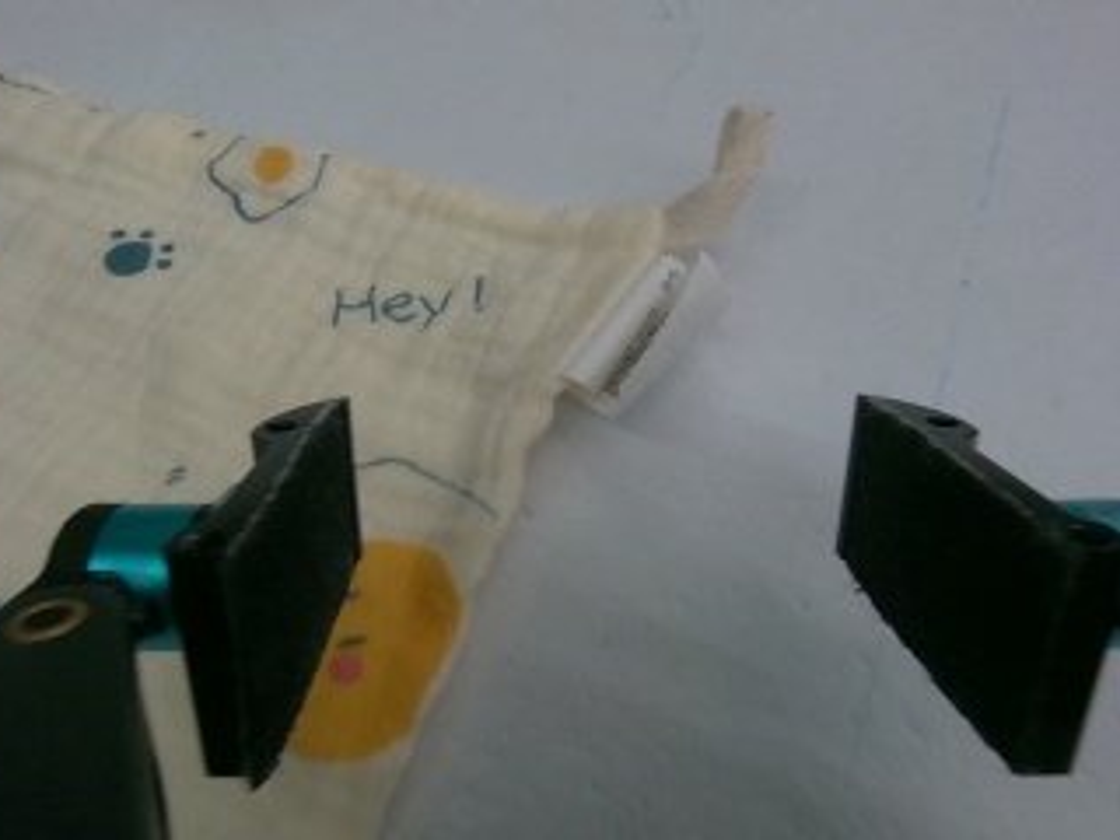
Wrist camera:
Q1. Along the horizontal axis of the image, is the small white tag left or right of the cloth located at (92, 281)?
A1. right

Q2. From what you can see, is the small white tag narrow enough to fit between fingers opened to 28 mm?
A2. Yes.

